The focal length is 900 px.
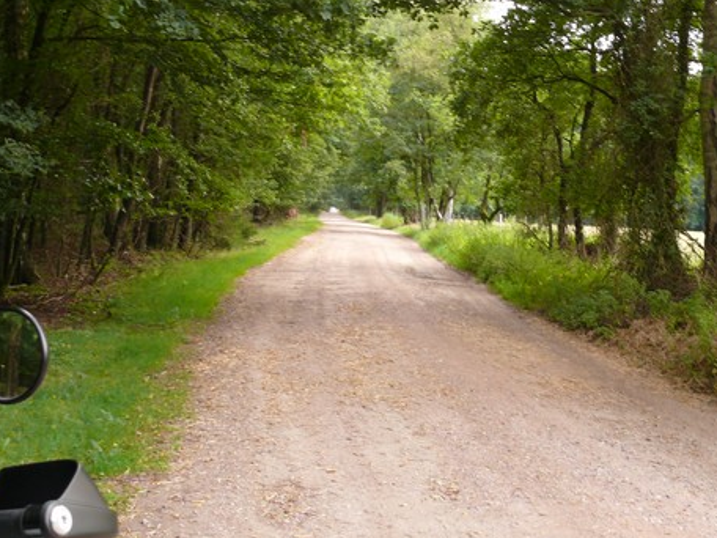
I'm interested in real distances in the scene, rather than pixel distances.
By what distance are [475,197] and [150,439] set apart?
142 feet

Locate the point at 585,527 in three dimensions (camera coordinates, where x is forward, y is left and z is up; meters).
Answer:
(6.25, -1.56, -1.78)

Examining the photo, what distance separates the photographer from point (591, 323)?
15.8 meters

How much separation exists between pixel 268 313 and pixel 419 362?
16.7 feet

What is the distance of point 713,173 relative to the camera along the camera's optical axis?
15219mm

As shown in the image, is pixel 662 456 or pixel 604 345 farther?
pixel 604 345

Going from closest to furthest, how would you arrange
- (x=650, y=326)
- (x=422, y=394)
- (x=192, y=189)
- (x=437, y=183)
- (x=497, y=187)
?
(x=422, y=394)
(x=650, y=326)
(x=192, y=189)
(x=497, y=187)
(x=437, y=183)

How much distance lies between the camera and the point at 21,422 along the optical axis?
26.5 ft

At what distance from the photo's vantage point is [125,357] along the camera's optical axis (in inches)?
464

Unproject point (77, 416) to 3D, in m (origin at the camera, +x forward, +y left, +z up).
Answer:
(8.57, 2.65, -1.39)

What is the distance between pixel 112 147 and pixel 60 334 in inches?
158

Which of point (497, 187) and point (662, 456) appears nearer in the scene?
point (662, 456)

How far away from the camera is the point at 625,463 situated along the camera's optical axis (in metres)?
7.88

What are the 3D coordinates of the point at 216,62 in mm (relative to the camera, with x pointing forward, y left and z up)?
(15106, 2398, 3485)

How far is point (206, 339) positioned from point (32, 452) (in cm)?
658

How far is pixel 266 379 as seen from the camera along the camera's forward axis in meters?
10.8

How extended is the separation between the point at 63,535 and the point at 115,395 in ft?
26.4

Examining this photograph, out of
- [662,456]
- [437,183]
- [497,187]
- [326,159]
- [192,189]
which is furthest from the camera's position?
[437,183]

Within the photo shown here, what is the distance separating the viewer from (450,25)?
35962 mm

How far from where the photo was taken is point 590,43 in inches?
727

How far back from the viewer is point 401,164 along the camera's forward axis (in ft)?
171

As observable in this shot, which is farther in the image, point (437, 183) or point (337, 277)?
point (437, 183)

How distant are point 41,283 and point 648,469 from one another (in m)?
12.7
